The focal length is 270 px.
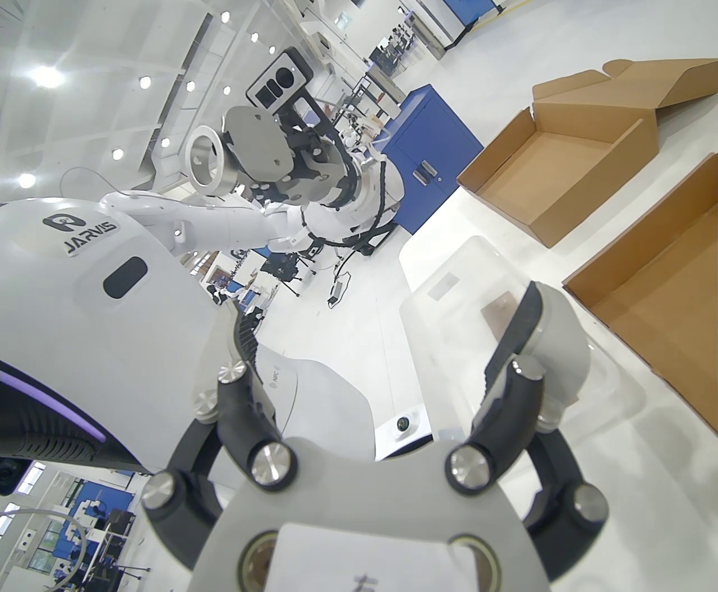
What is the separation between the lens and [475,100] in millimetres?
2902

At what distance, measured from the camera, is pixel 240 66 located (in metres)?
5.000

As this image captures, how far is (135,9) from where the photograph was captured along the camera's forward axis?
2769 millimetres

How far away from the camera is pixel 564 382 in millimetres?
77

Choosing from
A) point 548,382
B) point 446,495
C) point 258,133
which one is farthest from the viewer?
point 258,133

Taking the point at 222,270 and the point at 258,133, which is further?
the point at 222,270

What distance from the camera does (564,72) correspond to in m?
1.932

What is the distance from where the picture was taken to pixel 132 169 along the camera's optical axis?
447.2 cm

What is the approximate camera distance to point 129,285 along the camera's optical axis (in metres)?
0.280

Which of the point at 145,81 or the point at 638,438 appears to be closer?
the point at 638,438

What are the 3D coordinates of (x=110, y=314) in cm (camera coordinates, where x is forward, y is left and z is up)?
(25.2, 25.9, -3.3)

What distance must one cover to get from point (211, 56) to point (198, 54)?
0.250m

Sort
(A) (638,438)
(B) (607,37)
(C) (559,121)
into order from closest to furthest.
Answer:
(A) (638,438) → (C) (559,121) → (B) (607,37)

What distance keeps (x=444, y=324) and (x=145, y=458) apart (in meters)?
0.478

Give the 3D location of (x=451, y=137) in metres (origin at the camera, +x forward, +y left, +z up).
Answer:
(1.480, -0.476, 0.802)

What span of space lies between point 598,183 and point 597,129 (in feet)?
0.526

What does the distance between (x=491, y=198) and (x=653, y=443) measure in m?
0.516

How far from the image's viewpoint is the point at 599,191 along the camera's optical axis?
38.8 cm

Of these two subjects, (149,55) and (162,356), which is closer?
(162,356)

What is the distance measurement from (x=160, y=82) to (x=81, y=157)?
164.3 centimetres

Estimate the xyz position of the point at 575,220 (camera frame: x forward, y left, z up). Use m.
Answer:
(0.409, -0.325, 0.096)

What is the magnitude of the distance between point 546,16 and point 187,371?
14.434 feet

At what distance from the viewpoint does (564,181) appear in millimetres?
479
